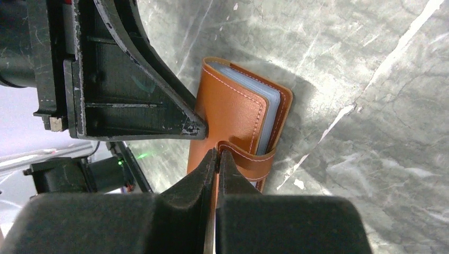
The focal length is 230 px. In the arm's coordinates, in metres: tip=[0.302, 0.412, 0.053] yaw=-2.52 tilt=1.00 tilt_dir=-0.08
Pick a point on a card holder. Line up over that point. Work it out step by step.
Card holder: pixel (231, 107)
Going straight down, the gripper lands at: (258, 141)
Gap right in the image ≈ 0.000 m
Gap up in the image ≈ 0.031 m
Image right, in the arm's axes = (cos(yaw), sin(yaw)) = (cos(-2.52), sin(-2.52)) = (-0.813, -0.582)
Image up, in the arm's axes = (-sin(yaw), cos(yaw)) = (0.582, -0.813)
Move = gap right * image right + gap up * image up = 0.000 * (-0.813, -0.582) + 0.031 * (0.582, -0.813) = (0.018, -0.025) m
New position = tip + move = (0.302, 0.412) + (0.018, -0.025) = (0.320, 0.387) m
Distance to move = sqrt(0.018^2 + (-0.025)^2) = 0.031 m
Already lined up (within 0.02 m)? 0.031 >= 0.02, so no
